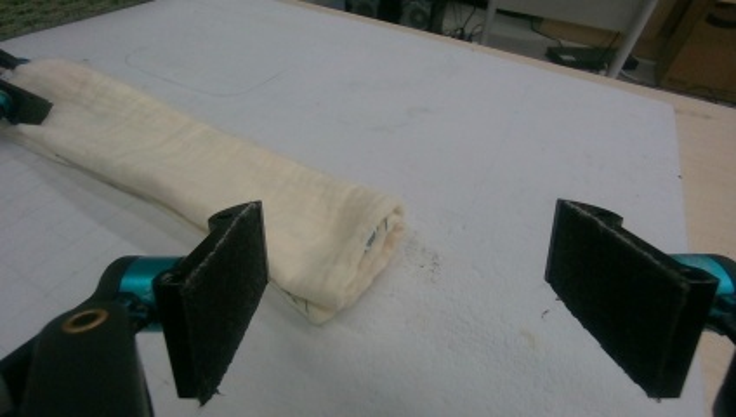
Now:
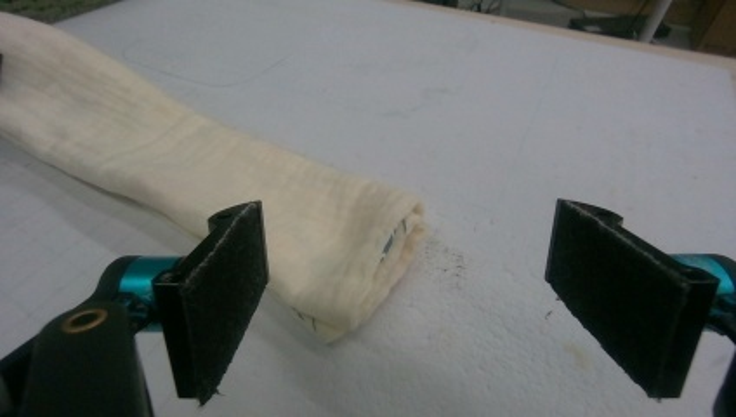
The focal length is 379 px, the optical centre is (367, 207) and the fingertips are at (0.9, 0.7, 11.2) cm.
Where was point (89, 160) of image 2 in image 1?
[105, 154]
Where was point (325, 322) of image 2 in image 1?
[315, 303]
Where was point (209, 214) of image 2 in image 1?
[212, 212]
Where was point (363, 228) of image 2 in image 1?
[350, 225]
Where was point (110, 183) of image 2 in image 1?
[123, 176]
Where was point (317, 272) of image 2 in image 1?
[309, 261]
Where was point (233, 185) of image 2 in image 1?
[236, 184]
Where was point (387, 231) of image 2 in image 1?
[371, 228]
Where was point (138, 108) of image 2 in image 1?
[147, 113]
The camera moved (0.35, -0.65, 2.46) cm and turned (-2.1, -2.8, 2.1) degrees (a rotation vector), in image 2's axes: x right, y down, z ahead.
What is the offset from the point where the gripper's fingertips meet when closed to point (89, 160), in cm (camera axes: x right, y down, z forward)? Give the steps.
Match in image 1: (105, 154)
Lens distortion: small
Without the rotation = (105, 154) rotated by (2.1, 2.8, -2.1) degrees = (128, 151)
Parallax in x = 128 - 89 = 39 px
Pixels from centre = 128 - 367 = -239 px
Depth = (focal length · move right - pixels from centre · move ahead) / parallax = (379 · 0.35 - (-239) · 2.46) / 39 = (132.65 - (-587.94)) / 39 = 720.59 / 39 = 18.5 cm
Right of the camera = (x - centre x) · depth / focal length = (89 - 367) · 18.5 / 379 = -13.6 cm
Down from the camera = (y - centre y) · depth / focal length = (160 - 207) · 18.5 / 379 = -2.3 cm
From the fingertips = (right, down, depth) - fingertips = (-13.6, -2.3, 18.5) - (0.9, 0.7, 11.2) = (-14.5, -3.0, 7.3) cm
Would closing now pinch that exact spot? no
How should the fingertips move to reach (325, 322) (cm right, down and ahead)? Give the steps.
Match in image 1: (315, 303)
Lens distortion: small
Without the rotation = (315, 303) rotated by (2.1, 2.8, -2.1) degrees = (337, 289)
Parallax in y = 289 - 322 = -33 px
Pixels from centre = 289 - 207 = 82 px
Depth = (focal length · move down - pixels from centre · move ahead) / parallax = (379 · (-0.65) - 82 · 2.46) / (-33) = (-246.35 - 201.72) / (-33) = -448.07 / (-33) = 13.6 cm
Right of the camera = (x - centre x) · depth / focal length = (325 - 367) · 13.6 / 379 = -1.5 cm
Down from the camera = (y - centre y) · depth / focal length = (322 - 207) · 13.6 / 379 = 4.1 cm
From the fingertips = (right, down, depth) - fingertips = (-1.5, 4.1, 13.6) - (0.9, 0.7, 11.2) = (-2.4, 3.4, 2.4) cm
Would closing now pinch that exact spot? no
